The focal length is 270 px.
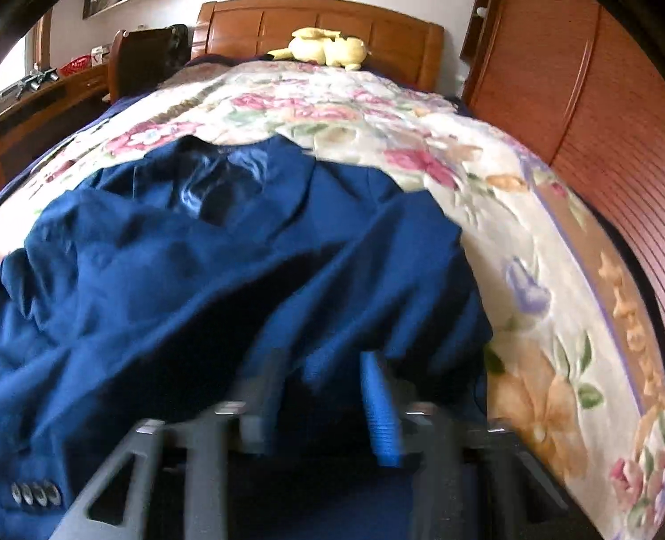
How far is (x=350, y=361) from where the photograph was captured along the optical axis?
4.71 inches

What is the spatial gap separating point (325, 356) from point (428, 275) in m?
0.073

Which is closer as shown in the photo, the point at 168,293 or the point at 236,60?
the point at 168,293

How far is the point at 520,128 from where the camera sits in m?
0.781

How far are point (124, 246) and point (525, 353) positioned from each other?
1.159 feet

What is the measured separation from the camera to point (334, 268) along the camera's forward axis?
6.30 inches

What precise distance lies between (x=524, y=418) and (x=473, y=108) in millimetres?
1406

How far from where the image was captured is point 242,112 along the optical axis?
53.3 cm

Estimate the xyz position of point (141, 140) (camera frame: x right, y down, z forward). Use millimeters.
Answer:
(-353, -250, 392)

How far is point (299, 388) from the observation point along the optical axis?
11.0cm

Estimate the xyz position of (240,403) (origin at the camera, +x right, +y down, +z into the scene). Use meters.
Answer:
(-0.026, 0.037, 0.070)

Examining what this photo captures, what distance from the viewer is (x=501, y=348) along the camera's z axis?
19.3cm

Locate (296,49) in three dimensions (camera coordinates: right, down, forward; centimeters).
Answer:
(-16.3, -106.2, 102.2)

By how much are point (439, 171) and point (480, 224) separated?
5.34 inches

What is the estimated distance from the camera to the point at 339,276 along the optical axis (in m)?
0.158

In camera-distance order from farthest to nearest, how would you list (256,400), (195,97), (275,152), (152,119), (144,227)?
(195,97) > (152,119) > (275,152) > (144,227) > (256,400)

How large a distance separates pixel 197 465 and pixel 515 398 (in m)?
0.212

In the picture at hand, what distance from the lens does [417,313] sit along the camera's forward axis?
13.7 cm

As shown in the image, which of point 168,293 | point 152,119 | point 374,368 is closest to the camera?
point 374,368

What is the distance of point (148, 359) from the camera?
0.120 m

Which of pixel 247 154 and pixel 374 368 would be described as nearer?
pixel 374 368

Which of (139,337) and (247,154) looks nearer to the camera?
(139,337)

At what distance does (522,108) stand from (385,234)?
1.084 metres
